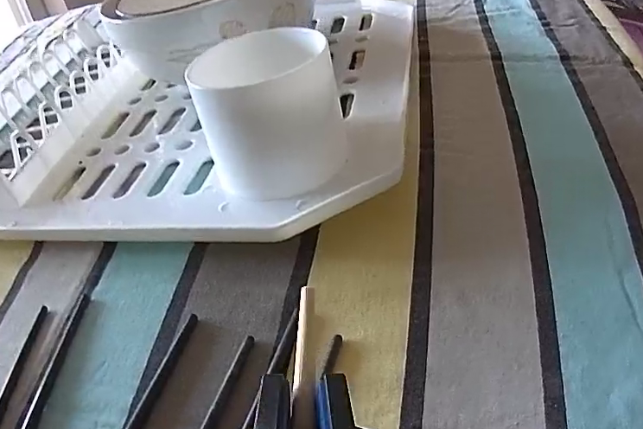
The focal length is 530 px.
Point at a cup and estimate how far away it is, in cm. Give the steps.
Position in the image: (270, 120)
Opposite edges: (203, 132), (339, 99)
Apparent size = √((339 - 203)² + (132 - 99)²) = 140 px
Actual size ≈ 6.2 cm
Depth = focal length · actual size / apparent size = 530 · 6.2 / 140 = 23.5 cm
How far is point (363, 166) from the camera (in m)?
0.24
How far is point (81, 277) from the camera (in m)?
0.25
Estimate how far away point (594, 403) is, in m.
0.16
